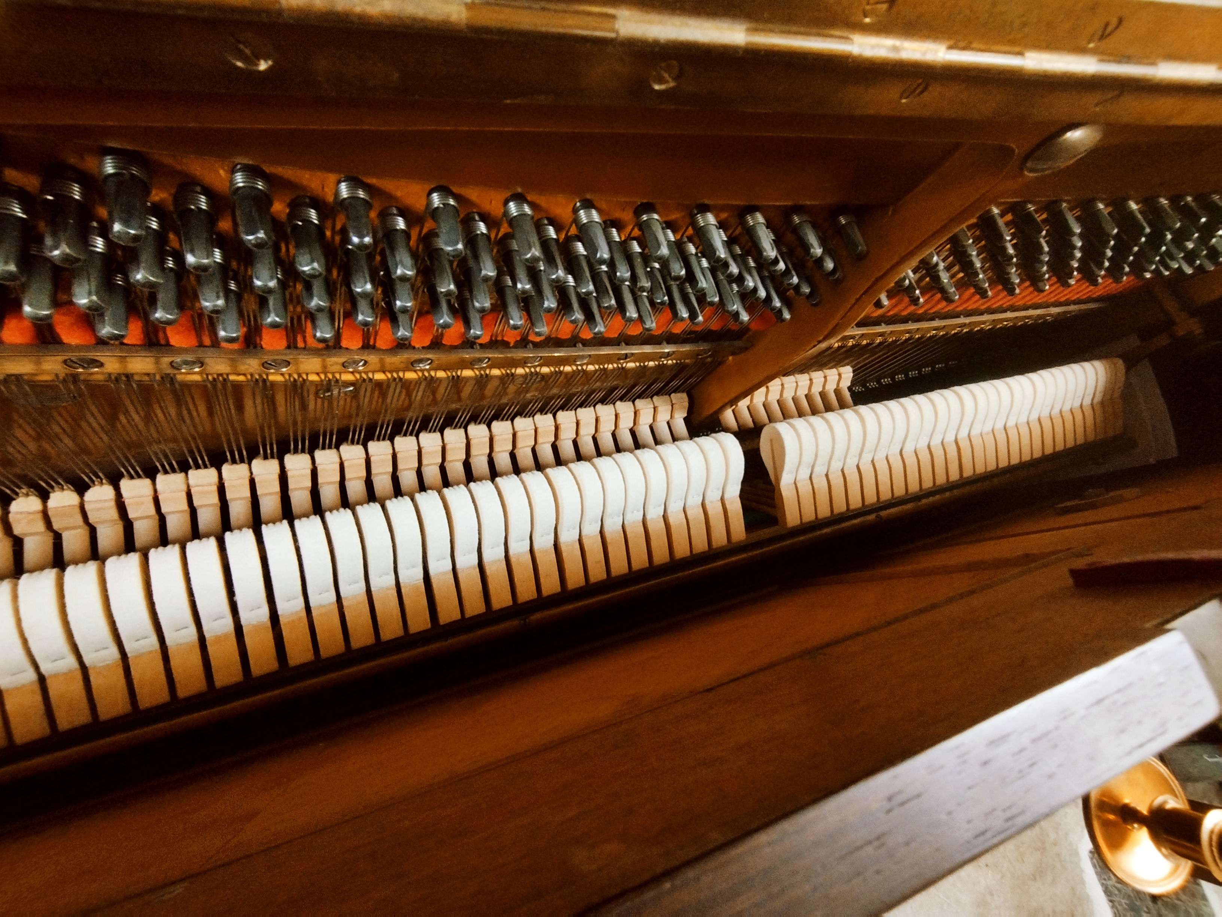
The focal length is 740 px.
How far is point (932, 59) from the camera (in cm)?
17.9
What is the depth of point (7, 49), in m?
0.140
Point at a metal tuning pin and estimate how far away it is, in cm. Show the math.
Position in the image: (64, 215)
Edge pixels: (61, 166), (67, 267)
Apparent size = sqrt((67 - 61)^2 + (267 - 166)^2) = 101 px
True size: about 2.7 cm
Depth = focal length * true size / apparent size = 740 * 2.7 / 101 = 19.8 cm
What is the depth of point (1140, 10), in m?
0.183
